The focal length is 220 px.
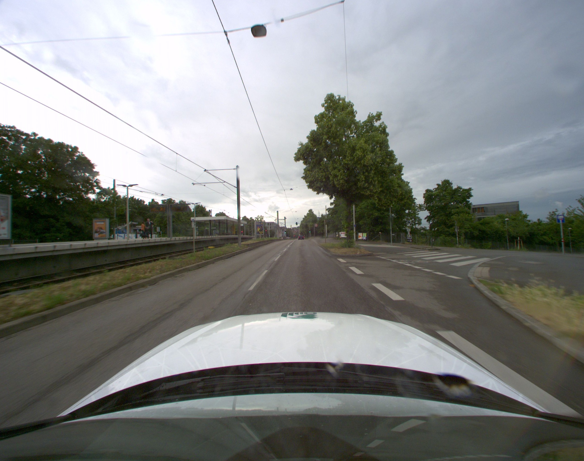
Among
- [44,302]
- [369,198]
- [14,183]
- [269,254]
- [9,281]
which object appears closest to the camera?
[44,302]

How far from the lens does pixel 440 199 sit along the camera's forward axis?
40.3 meters

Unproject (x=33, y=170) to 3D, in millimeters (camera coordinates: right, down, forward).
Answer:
(-30837, -6799, 25606)

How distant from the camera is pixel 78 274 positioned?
8.41 metres

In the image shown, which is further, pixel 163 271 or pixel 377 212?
pixel 377 212

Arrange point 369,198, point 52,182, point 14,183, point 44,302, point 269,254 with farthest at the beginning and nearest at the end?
point 14,183
point 52,182
point 369,198
point 269,254
point 44,302

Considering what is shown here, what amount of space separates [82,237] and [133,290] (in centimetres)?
3711

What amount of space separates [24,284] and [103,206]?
37.6 m

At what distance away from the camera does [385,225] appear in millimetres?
34057

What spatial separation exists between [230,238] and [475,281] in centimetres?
3125

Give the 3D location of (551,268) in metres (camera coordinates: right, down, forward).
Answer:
(9.24, 1.40, 7.91)

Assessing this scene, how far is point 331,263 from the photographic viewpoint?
1005cm

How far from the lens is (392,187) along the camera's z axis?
15.5 meters

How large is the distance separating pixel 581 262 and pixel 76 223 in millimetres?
47676

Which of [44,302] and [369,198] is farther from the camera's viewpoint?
[369,198]

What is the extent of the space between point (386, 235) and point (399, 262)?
27.1m

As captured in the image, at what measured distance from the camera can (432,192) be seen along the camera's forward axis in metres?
40.9

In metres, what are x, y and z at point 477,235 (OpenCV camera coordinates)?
(30.50, 0.98, 36.74)

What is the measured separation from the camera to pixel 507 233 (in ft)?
132

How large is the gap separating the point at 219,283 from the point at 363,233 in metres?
32.2

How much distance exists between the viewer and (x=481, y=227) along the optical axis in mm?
37296

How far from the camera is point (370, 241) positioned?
33.9m
